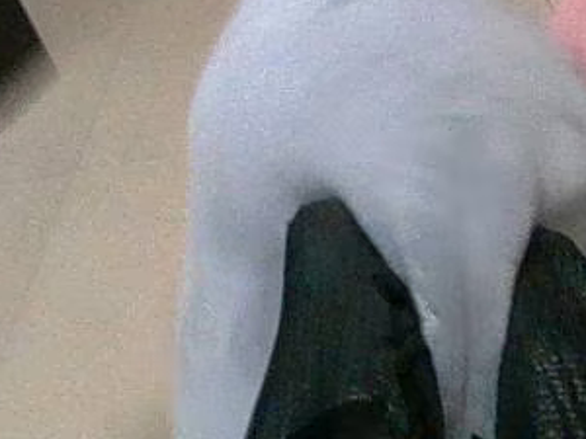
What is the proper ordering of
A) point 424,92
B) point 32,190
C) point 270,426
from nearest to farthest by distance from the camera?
point 270,426 < point 424,92 < point 32,190

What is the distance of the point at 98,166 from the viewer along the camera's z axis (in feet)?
2.916

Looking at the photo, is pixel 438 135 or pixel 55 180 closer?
pixel 438 135

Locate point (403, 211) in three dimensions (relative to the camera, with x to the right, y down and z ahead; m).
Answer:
(0.010, -0.001, 0.072)

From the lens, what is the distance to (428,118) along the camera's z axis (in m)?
0.081

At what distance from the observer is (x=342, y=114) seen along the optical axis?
0.286 ft

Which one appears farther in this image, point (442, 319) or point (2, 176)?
point (2, 176)

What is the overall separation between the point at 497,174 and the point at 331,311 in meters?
0.022

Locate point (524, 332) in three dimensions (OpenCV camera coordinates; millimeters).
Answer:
(19, 9, 65)

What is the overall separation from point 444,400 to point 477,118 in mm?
32

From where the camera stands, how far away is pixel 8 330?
0.762 metres

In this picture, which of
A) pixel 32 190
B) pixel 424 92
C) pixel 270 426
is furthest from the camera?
pixel 32 190

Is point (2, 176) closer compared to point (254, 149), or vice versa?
point (254, 149)

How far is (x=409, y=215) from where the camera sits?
0.234 ft

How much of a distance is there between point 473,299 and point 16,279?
2.592 feet

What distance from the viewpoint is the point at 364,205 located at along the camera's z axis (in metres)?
0.074

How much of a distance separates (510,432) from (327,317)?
17 mm

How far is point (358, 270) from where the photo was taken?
0.068 meters

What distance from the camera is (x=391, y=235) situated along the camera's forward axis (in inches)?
2.78

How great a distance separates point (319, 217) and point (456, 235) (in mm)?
13

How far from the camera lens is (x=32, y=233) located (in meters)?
0.842

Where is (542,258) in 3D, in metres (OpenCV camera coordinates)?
(0.023, 0.004, 0.071)
